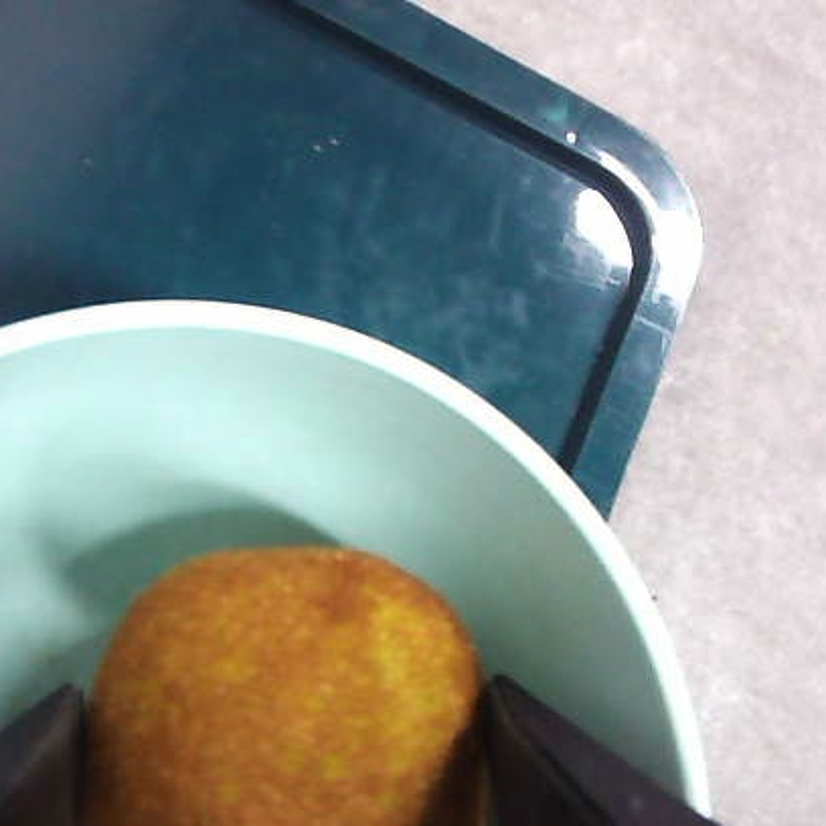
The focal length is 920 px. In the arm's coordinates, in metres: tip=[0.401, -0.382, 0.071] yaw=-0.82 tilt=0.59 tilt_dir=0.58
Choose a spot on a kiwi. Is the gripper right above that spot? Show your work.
Kiwi: pixel (272, 762)
Going straight down, the gripper lands at: (293, 708)
Gap right in the picture ≈ -0.005 m
Gap up in the picture ≈ -0.007 m
Picture right, in the arm's axes = (cos(yaw), sin(yaw)) = (cos(-0.82), sin(-0.82)) = (0.682, -0.731)
Picture up, in the arm's axes = (-sin(yaw), cos(yaw)) = (0.731, 0.682)
Move = gap right × picture right + gap up × picture up = -0.005 × (0.682, -0.731) + (-0.007) × (0.731, 0.682) = (-0.009, -0.001) m
New position = tip + move = (0.401, -0.382) + (-0.009, -0.001) = (0.392, -0.383) m
Length of the move = √((-0.009)² + (-0.001)²) = 0.009 m
Lined up (within 0.02 m)? 0.009 < 0.02, so yes
